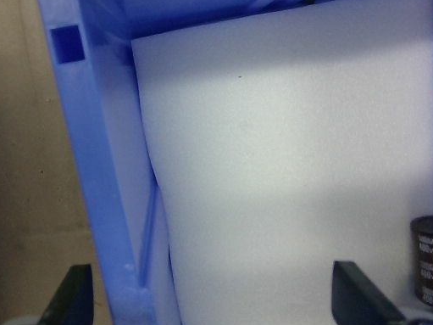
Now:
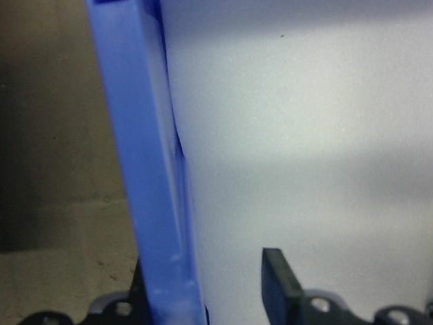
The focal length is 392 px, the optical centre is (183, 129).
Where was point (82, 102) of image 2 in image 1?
[67, 138]
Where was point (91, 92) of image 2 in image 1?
hidden
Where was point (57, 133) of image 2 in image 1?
[44, 167]
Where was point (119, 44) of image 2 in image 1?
[79, 93]
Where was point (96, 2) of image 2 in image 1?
[59, 62]
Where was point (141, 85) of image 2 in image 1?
[98, 125]
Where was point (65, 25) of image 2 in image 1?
[52, 70]
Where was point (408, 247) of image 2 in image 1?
[369, 266]
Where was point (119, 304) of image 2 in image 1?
on the gripper
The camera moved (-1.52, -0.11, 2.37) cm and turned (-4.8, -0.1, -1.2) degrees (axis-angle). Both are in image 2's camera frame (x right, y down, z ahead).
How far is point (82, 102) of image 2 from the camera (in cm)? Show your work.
In image 1: (67, 138)
Lens distortion: small
With the camera's turn undone = (67, 138) rotated by (4.8, 0.1, 1.2) degrees = (68, 103)
Shift in x = 68 - 82 = -14 px
Pixels from centre = 68 - 183 = -115 px
Depth = (focal length × move right - pixels from centre × move ahead) / shift = (392 × (-1.52) - (-115) × 2.37) / (-14) = (-595.84 - (-272.55)) / (-14) = -323.29 / (-14) = 23.1 cm
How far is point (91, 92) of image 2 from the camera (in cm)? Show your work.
In image 1: hidden, so can't triangulate
Estimated depth ≈ 23.0 cm
